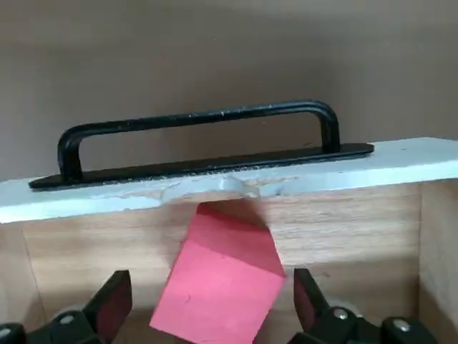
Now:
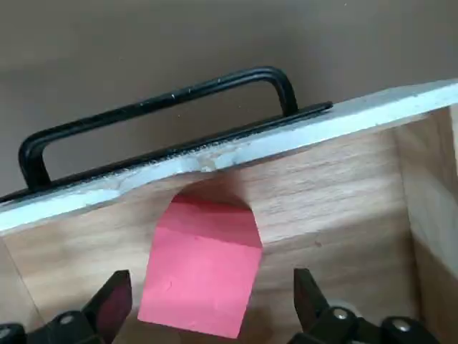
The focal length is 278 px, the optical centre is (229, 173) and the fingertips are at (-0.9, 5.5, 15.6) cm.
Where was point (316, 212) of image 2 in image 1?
[330, 244]
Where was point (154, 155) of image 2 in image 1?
[193, 168]
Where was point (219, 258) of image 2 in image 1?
[242, 280]
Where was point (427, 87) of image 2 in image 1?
out of view
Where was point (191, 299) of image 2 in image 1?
[206, 316]
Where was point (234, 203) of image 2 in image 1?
[254, 223]
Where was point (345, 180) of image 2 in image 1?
[364, 218]
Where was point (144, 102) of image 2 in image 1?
[193, 114]
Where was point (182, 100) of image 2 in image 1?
[231, 118]
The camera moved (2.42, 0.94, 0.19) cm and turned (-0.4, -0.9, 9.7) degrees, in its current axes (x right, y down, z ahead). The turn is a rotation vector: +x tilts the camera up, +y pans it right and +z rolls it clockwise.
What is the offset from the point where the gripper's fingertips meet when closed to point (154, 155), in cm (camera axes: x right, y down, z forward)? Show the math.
In image 1: (193, 168)
Lens distortion: small
Without the rotation = (193, 168) rotated by (0.4, 0.9, -9.7) degrees = (197, 172)
Disparity in x = 197 - 154 = 43 px
Pixels from centre = 197 - 229 = -32 px
Depth = (focal length * move right - pixels from centre * move ahead) / disparity = (278 * 2.42 - (-32) * 0.19) / 43 = (672.76 - (-6.08)) / 43 = 678.84 / 43 = 15.8 cm
Right of the camera = (x - centre x) * depth / focal length = (154 - 229) * 15.8 / 278 = -4.3 cm
Down from the camera = (y - centre y) * depth / focal length = (155 - 173) * 15.8 / 278 = -1.0 cm
Offset = (right, down, depth) - fingertips = (-4.3, -1.0, 15.8) - (-0.9, 5.5, 15.6) = (-3.4, -6.5, 0.2) cm
Would the fingertips close on that exact spot? no
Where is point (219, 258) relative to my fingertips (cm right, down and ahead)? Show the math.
In image 1: (242, 280)
Lens distortion: small
Without the rotation = (242, 280) rotated by (0.4, 0.9, -9.7) degrees = (264, 274)
Disparity in x = 264 - 219 = 45 px
Pixels from centre = 264 - 229 = 35 px
Depth = (focal length * move right - pixels from centre * move ahead) / disparity = (278 * 2.42 - 35 * 0.19) / 45 = (672.76 - 6.65) / 45 = 666.11 / 45 = 14.8 cm
Right of the camera = (x - centre x) * depth / focal length = (219 - 229) * 14.8 / 278 = -0.5 cm
Down from the camera = (y - centre y) * depth / focal length = (258 - 173) * 14.8 / 278 = 4.5 cm
Offset = (right, down, depth) - fingertips = (-0.5, 4.5, 14.8) - (-0.9, 5.5, 15.6) = (0.4, -1.0, -0.8) cm
Would the fingertips close on that exact spot? maybe
